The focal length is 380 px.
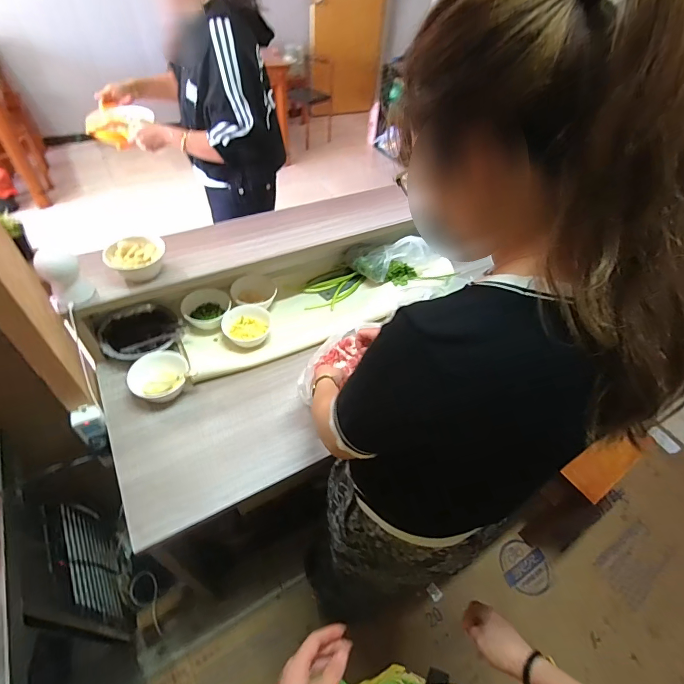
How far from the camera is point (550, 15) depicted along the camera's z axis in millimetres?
270

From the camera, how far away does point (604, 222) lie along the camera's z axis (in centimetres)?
28.1

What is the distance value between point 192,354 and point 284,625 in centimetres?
90.6

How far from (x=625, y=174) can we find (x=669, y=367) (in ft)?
0.55

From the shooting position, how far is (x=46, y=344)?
25.58 inches

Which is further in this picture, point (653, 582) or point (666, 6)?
point (653, 582)

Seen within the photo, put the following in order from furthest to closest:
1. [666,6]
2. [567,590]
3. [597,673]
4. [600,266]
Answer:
1. [567,590]
2. [597,673]
3. [600,266]
4. [666,6]

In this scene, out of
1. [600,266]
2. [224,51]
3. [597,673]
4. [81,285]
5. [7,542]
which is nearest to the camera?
[600,266]

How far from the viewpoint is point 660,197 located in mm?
267

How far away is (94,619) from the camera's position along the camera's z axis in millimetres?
859

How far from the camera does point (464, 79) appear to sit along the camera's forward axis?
30.3 centimetres

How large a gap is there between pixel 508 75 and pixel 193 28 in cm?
114.4

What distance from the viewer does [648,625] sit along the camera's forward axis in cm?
125.5

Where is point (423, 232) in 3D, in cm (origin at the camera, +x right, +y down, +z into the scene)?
(9.7, -13.0, 45.0)

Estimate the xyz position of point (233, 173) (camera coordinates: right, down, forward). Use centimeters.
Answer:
(-36.4, -56.8, 127.6)

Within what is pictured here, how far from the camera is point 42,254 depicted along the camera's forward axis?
1.31 metres

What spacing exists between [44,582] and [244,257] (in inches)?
30.78

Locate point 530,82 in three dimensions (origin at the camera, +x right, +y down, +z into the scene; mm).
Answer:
(139, -191, 279)

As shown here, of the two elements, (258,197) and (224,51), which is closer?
(224,51)

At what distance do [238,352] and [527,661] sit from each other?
78.4 centimetres

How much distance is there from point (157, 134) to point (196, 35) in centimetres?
28.2

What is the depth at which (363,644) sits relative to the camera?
1.20 metres

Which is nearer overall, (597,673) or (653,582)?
(597,673)
